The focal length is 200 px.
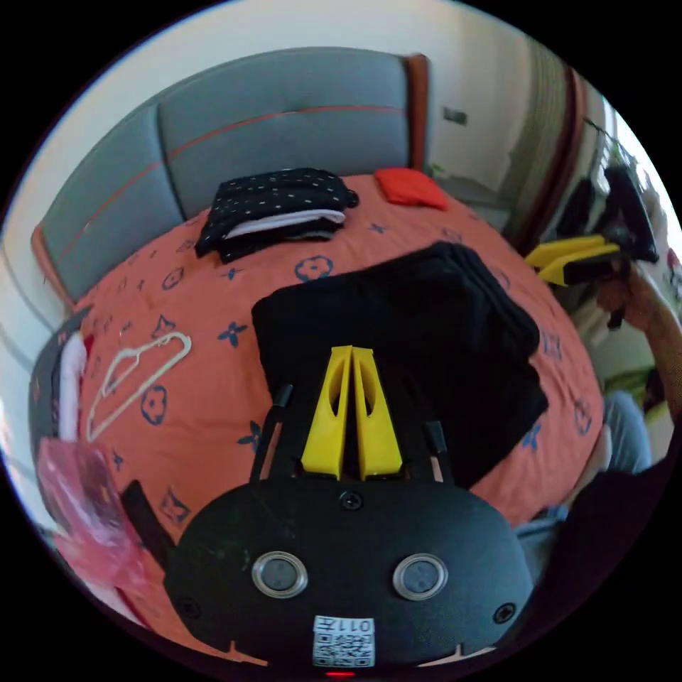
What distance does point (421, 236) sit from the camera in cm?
36.9

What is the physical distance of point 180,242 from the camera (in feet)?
1.38

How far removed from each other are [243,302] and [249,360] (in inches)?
4.25

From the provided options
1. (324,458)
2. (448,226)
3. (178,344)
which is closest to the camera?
(324,458)

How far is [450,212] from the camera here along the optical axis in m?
0.43

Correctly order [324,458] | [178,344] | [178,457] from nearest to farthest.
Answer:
[324,458] → [178,457] → [178,344]

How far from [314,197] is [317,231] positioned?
70 mm

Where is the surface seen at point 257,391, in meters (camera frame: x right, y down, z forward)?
(-0.105, 0.054, 0.227)

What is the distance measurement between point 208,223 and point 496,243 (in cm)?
65.8

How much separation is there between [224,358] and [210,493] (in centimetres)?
17.8

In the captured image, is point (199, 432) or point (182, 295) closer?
point (199, 432)

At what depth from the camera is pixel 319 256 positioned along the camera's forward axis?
1.128 ft

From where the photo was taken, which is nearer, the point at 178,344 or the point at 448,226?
the point at 178,344

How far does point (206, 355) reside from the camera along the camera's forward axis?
0.25m

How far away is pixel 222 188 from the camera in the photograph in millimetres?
361

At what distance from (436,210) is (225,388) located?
2.026ft

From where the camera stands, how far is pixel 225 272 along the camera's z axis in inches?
13.21

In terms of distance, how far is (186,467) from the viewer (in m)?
0.18

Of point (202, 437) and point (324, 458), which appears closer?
point (324, 458)

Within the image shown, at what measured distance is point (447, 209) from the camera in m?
0.44

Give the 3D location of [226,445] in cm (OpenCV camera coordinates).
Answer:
(-13.9, 11.7, 19.6)

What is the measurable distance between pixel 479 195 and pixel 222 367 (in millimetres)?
1141

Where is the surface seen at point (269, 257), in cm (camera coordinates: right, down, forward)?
(-14.4, -17.1, 34.9)
